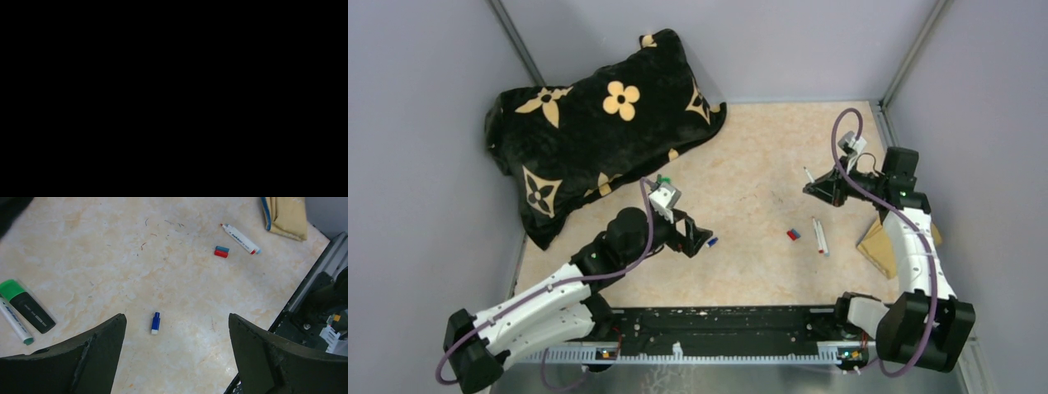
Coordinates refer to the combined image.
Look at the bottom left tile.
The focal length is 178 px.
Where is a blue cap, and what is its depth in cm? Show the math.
Pixel: (155, 323)
Opposite edges: (153, 334), (157, 312)
Span in pixels = √((157 - 153)² + (334 - 312)²) = 22 px
True span ≈ 4.1 cm
Distance from the camera = focal length · true span / span in pixels = 178 · 4.1 / 22 = 33.2 cm
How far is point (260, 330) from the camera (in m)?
0.105
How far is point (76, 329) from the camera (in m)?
0.298
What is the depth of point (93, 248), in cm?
35.4
